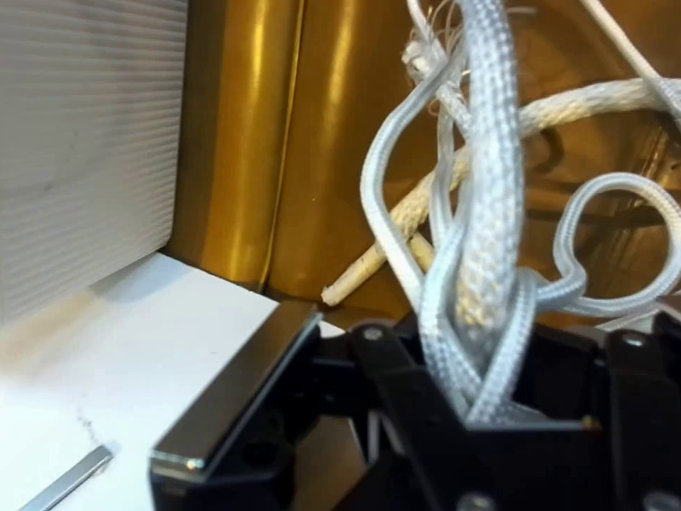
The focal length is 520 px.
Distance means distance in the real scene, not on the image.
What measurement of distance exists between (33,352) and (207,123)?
0.182m

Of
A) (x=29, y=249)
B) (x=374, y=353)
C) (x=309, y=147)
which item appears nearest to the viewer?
(x=374, y=353)

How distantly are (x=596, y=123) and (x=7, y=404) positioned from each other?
35.8 centimetres

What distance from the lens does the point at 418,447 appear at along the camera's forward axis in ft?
0.274

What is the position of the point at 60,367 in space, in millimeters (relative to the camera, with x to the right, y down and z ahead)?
(-164, 66, 310)

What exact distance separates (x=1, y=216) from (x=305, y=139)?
17.6cm

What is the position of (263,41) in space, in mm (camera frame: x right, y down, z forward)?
(-49, -137, 336)

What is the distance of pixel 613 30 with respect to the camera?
26.9cm

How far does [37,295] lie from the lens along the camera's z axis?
0.302 metres

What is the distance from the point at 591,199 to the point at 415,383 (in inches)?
9.45

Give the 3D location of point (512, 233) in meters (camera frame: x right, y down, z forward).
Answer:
(0.043, -0.005, 0.130)

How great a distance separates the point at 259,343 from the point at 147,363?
0.220m

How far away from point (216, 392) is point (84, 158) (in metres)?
0.243

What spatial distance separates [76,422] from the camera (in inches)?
11.03

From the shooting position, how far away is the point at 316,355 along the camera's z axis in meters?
0.129

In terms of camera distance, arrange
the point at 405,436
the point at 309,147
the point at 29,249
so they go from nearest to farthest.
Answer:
the point at 405,436
the point at 29,249
the point at 309,147

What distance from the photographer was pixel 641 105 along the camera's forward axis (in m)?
0.265

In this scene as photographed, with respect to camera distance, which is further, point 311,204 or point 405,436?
point 311,204

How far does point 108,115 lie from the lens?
0.307 metres

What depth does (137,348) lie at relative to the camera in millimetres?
325

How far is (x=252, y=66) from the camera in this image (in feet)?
1.122

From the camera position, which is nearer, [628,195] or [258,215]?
[628,195]

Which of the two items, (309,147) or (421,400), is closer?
(421,400)
